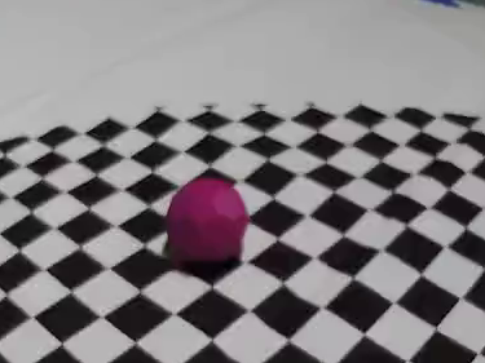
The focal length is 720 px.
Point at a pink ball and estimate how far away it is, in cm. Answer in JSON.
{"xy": [206, 212], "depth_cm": 27.4}
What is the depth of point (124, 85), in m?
0.417
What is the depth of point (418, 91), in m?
0.400
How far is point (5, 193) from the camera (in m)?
0.341
